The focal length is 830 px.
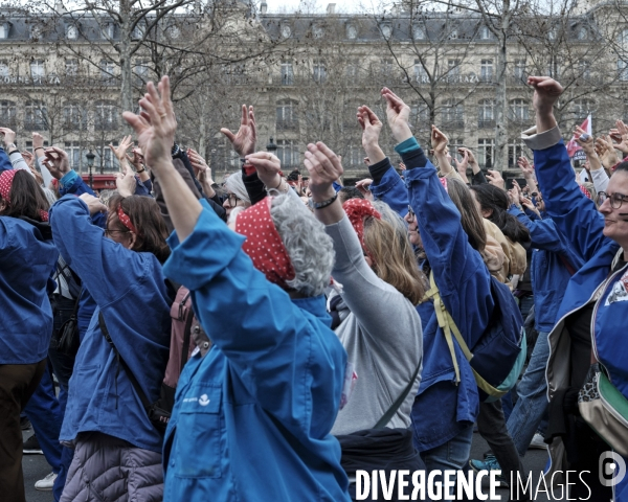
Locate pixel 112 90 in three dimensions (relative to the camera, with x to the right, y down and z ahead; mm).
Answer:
(-8501, -6779, 34969)

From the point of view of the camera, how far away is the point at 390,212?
3600 mm

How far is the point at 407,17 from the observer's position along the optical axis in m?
27.2

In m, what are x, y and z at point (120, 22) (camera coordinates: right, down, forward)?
(-3.65, -4.33, 15.68)

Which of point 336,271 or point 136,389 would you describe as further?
point 136,389

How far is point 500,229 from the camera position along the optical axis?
6.61 m

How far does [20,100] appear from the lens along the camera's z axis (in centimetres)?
3716

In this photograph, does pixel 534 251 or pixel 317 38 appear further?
pixel 317 38

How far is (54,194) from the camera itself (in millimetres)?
7207

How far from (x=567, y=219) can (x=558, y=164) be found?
0.29 metres

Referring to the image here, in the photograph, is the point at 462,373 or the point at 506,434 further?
the point at 506,434

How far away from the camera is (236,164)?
2111 inches

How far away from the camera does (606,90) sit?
2392 cm

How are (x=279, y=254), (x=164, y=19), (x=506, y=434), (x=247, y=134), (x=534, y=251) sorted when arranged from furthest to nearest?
1. (x=164, y=19)
2. (x=534, y=251)
3. (x=506, y=434)
4. (x=247, y=134)
5. (x=279, y=254)

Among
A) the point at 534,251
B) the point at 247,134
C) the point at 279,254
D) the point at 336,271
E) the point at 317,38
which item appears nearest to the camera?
the point at 279,254

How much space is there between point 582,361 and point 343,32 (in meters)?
37.8

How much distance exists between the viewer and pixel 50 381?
6.68 metres

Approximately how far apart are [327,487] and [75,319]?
11.3 ft

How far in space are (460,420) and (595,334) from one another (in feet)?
2.68

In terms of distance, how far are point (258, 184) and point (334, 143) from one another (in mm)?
39855

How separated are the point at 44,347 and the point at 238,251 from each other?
11.4 ft

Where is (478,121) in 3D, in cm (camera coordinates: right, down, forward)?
(932, -731, 4684)

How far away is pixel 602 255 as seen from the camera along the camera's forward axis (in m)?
3.88
